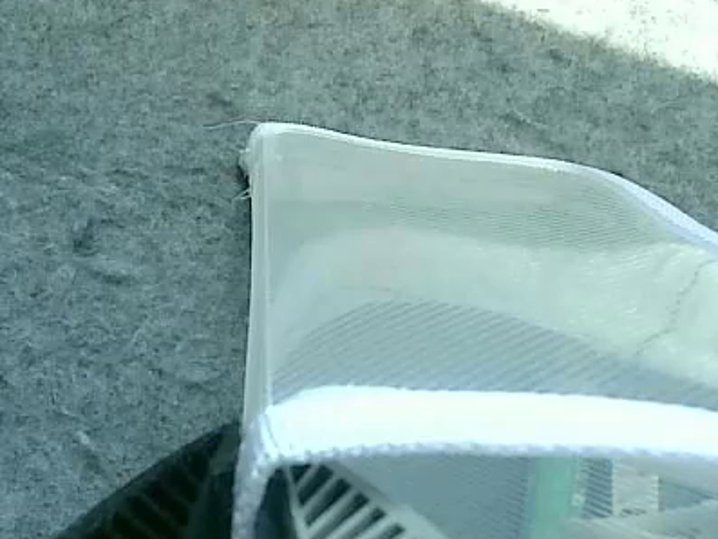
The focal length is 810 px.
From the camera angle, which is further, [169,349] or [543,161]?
[543,161]

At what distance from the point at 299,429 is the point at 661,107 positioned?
243mm

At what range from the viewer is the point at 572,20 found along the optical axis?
1.052 ft

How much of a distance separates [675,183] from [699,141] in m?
0.019

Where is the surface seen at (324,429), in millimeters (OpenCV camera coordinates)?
(-5, 25, 124)

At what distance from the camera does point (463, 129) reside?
30.6cm

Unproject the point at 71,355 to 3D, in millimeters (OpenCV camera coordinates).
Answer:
(-99, 29, 271)

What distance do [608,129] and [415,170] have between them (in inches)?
3.09

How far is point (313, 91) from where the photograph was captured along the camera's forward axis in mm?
301

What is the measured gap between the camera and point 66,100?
0.288 metres

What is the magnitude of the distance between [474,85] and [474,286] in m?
0.083

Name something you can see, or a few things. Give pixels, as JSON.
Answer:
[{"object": "white mesh pouch", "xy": [510, 310]}]

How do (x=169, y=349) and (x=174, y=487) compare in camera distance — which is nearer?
(x=174, y=487)

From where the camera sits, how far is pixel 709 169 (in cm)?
31.7

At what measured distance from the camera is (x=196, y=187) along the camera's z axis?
11.38 inches

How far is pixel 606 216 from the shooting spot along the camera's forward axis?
0.292 meters

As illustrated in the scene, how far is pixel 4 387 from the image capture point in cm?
26.6

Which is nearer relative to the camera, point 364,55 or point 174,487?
point 174,487
